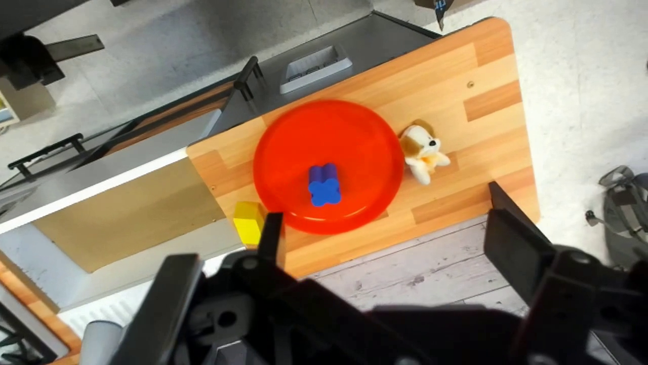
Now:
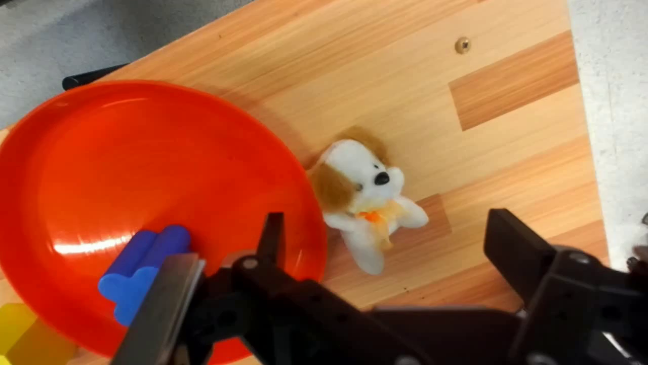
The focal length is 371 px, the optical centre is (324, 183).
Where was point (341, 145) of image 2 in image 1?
[414, 128]
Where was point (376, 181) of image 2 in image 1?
[430, 144]
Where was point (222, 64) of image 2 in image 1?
[364, 90]
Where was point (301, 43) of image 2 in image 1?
[400, 82]
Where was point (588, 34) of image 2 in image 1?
[563, 40]
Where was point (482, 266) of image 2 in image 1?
[473, 187]
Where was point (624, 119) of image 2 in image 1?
[587, 104]
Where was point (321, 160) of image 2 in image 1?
[405, 134]
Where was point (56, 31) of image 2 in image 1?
[162, 27]
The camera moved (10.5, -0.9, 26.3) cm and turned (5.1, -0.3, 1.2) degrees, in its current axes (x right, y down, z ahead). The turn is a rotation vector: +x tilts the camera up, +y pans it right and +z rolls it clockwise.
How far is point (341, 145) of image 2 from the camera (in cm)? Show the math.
In image 1: (414, 128)
Lens distortion: small
With the camera's turn undone = (414, 128) rotated by (-5.1, 0.3, -1.2) degrees = (414, 159)
Shift in x = 414 - 341 = 73 px
Pixels from centre = 414 - 324 = 90 px
Depth = (focal length * move right - pixels from centre * move ahead) / shift = (371 * 10.5 - 90 * 26.3) / 73 = (3895.5 - 2367) / 73 = 1528.5 / 73 = 20.9 cm
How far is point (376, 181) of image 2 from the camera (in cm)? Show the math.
In image 1: (430, 144)
Lens distortion: small
With the camera's turn undone = (430, 144) rotated by (-5.1, 0.3, -1.2) degrees = (431, 175)
Shift in x = 431 - 376 = 55 px
Pixels from centre = 431 - 324 = 107 px
Depth = (focal length * move right - pixels from centre * move ahead) / shift = (371 * 10.5 - 107 * 26.3) / 55 = (3895.5 - 2814.1) / 55 = 1081.4 / 55 = 19.7 cm
